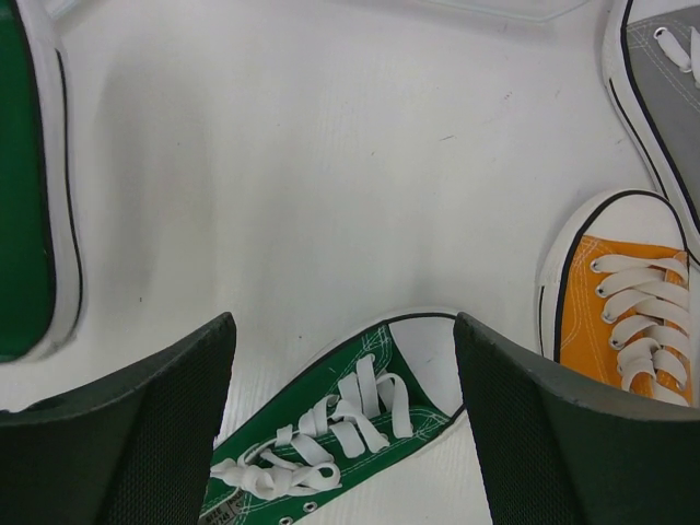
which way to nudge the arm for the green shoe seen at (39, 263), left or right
In the photo, the green shoe seen at (39, 263) is found to the left of the gripper.
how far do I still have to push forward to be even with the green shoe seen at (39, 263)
The green shoe seen at (39, 263) lies ahead of the gripper tips, along the gripper axis, by 2.4 inches.
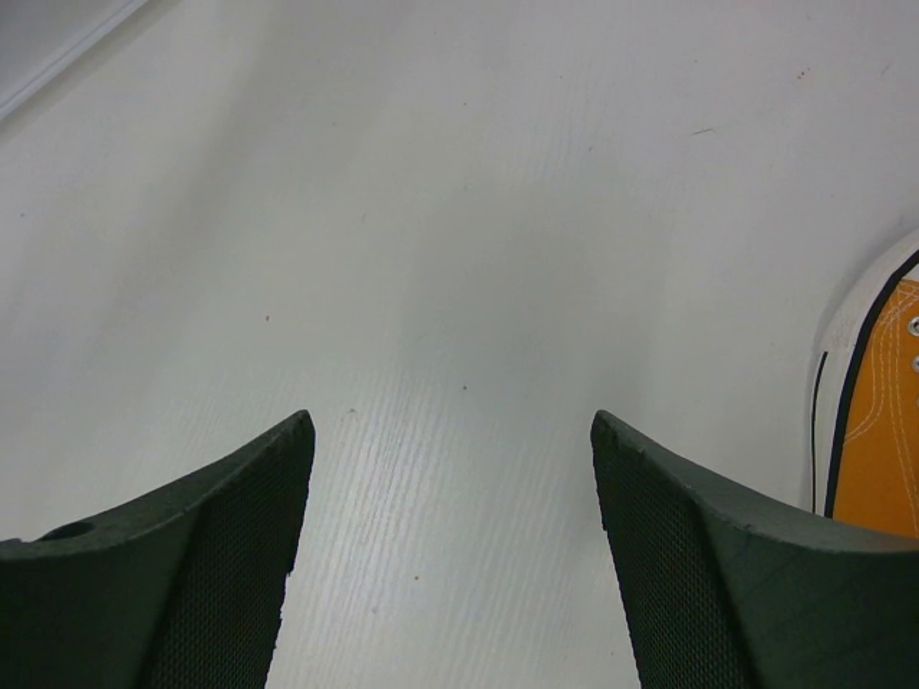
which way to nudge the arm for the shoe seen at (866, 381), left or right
In the photo, the shoe seen at (866, 381) is found to the right of the gripper.
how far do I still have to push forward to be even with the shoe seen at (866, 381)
The shoe seen at (866, 381) lies ahead of the gripper tips, along the gripper axis, by 2.6 inches.
